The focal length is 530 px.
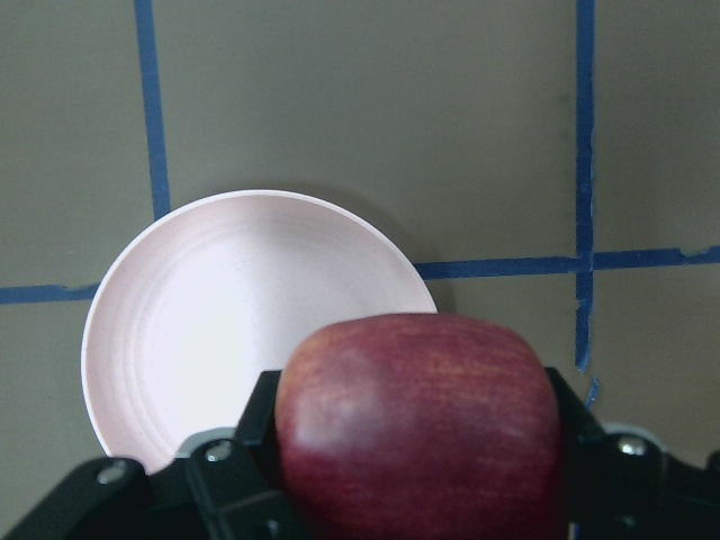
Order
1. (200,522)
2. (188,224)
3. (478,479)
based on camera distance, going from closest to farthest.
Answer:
(200,522)
(478,479)
(188,224)

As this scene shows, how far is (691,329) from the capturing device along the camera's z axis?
0.991ft

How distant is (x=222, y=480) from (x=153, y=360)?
227mm

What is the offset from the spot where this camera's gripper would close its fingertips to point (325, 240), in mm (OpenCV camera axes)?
(-35, -54, 130)

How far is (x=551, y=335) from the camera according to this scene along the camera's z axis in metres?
0.30

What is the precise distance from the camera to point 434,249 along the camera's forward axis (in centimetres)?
29.9

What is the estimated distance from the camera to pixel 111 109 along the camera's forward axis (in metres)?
0.29

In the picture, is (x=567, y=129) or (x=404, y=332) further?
(x=567, y=129)

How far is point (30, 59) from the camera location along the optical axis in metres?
0.29

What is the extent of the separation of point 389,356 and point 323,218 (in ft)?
0.54

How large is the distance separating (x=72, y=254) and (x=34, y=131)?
7.2 cm

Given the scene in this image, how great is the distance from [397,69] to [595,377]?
0.21 m

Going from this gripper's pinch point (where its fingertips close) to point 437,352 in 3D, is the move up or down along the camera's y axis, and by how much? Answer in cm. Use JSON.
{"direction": "up", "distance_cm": 1.8}

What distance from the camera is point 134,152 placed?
11.64 inches

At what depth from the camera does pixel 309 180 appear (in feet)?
0.97

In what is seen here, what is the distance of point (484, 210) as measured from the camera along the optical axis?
0.30m

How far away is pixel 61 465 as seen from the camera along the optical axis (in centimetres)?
32.0

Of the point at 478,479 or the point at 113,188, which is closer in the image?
the point at 478,479

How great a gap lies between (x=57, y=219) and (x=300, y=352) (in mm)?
233

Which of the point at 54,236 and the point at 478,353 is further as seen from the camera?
the point at 54,236

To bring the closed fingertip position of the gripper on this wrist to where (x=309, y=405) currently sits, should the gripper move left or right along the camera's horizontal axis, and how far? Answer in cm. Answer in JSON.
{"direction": "left", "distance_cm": 2.5}

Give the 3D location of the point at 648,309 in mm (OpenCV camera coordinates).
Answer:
(160, 24, 301)

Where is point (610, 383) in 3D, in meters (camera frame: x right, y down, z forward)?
(0.141, 0.067, 0.307)

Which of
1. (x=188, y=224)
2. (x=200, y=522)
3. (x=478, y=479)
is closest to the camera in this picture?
(x=200, y=522)

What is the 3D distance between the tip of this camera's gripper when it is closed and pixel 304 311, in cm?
15.0

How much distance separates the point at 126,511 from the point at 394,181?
0.743 ft

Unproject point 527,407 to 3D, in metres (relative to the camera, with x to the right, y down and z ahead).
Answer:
(0.037, 0.033, 0.122)
